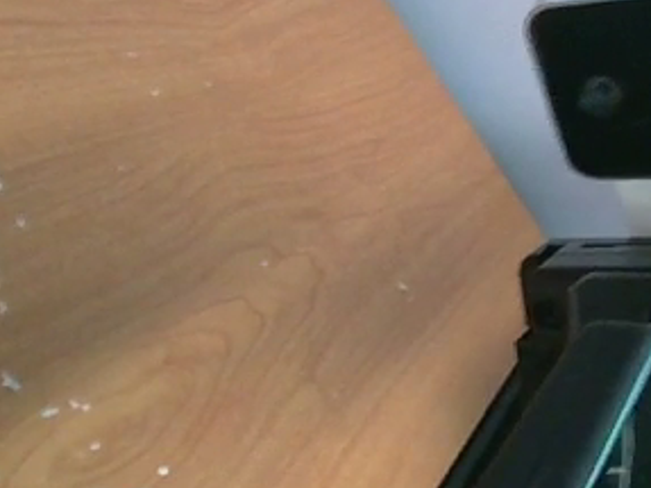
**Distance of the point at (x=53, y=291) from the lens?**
14.7 inches.

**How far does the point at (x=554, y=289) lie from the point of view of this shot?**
7.6 inches.

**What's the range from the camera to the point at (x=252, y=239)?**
18.6 inches.

